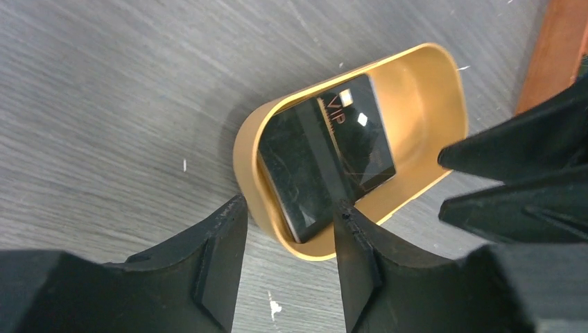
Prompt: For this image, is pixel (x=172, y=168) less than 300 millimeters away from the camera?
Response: yes

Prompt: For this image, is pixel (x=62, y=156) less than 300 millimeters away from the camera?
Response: yes

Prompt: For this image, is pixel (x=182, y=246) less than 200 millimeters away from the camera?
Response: yes

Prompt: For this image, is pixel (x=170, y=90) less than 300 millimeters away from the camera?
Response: yes

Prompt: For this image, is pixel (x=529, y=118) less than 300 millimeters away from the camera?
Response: yes

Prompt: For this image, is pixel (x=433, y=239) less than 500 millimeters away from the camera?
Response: yes

